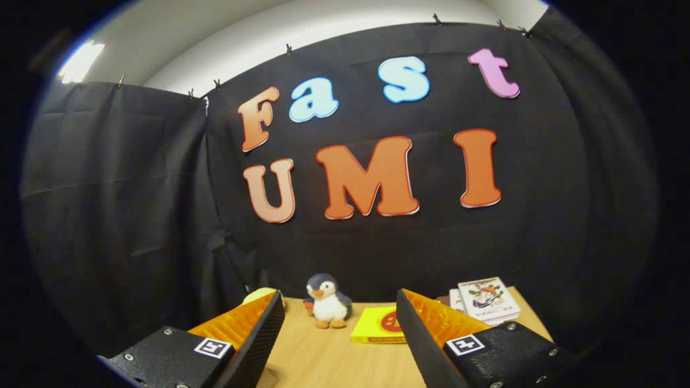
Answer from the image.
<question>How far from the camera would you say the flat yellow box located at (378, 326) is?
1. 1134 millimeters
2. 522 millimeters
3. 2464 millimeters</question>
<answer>2. 522 millimeters</answer>
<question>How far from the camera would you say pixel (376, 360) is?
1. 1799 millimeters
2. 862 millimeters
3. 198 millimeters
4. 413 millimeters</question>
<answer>4. 413 millimeters</answer>
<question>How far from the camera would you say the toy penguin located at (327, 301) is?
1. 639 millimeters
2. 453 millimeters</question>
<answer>1. 639 millimeters</answer>
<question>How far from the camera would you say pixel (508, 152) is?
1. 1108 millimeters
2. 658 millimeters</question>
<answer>2. 658 millimeters</answer>
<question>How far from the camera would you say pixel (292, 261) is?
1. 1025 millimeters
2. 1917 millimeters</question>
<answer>1. 1025 millimeters</answer>
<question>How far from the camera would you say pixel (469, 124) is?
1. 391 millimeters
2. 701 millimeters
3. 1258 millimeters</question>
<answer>2. 701 millimeters</answer>
